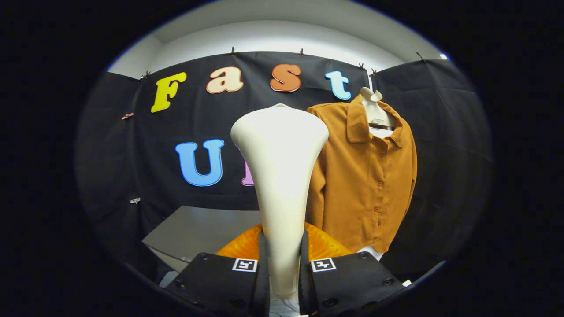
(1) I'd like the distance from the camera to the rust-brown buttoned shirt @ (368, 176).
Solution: 35.0 cm from the camera.
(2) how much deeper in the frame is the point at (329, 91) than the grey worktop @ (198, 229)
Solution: 50.7 cm, approximately.
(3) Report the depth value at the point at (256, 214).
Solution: About 50.0 cm from the camera.
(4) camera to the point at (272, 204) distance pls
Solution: 10.5 cm.
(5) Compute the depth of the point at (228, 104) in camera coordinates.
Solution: The depth is 73.9 cm.
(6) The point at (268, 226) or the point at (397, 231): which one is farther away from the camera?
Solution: The more distant is the point at (397, 231).
